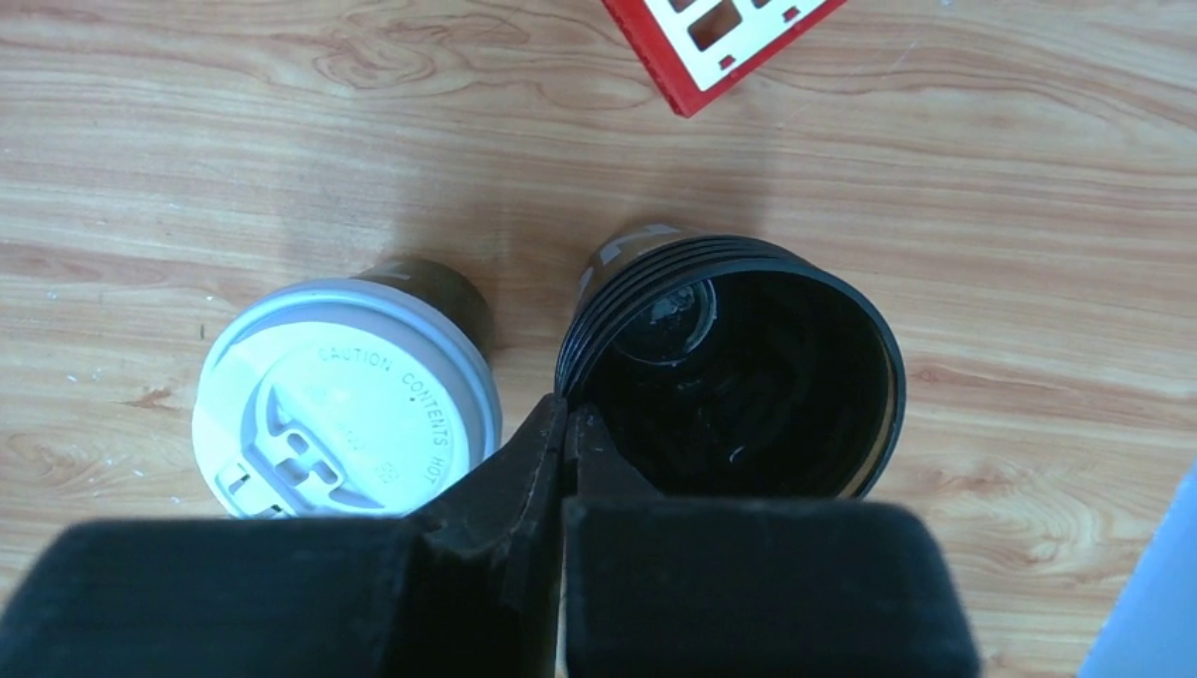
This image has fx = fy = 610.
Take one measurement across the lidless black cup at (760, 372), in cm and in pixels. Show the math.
True size ≈ 9.1 cm
Edges: (563, 344), (903, 393)
Size in pixels = √((903 − 563)² + (393 − 344)²) = 344 px
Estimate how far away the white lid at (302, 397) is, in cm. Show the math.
True size ≈ 8.3 cm
Edges: (197, 399), (496, 395)
Size in pixels = √((496 − 197)² + (399 − 395)²) = 299 px
Depth = focal length × true size ÷ size in pixels = 610 × 8.3 ÷ 299 = 16.9 cm
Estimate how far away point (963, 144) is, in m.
0.243
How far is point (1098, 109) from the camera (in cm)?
23.8
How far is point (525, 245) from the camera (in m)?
0.257
